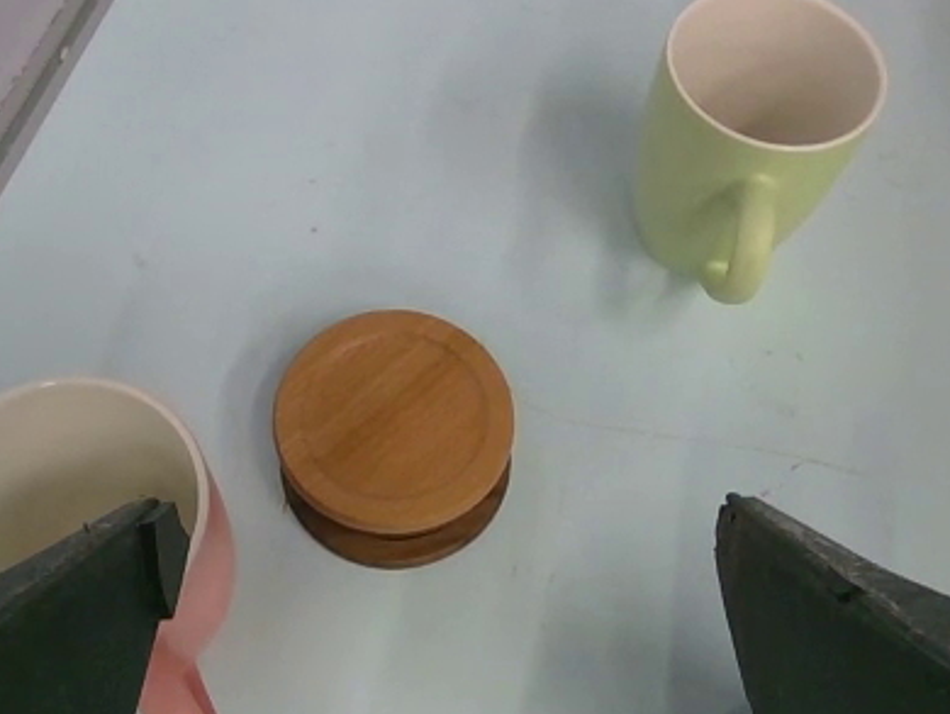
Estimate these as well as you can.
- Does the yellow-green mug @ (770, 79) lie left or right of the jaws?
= right
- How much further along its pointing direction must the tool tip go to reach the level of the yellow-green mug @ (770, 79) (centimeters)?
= 26
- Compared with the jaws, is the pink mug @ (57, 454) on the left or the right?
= left
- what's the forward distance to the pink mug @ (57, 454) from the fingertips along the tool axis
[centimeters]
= 10
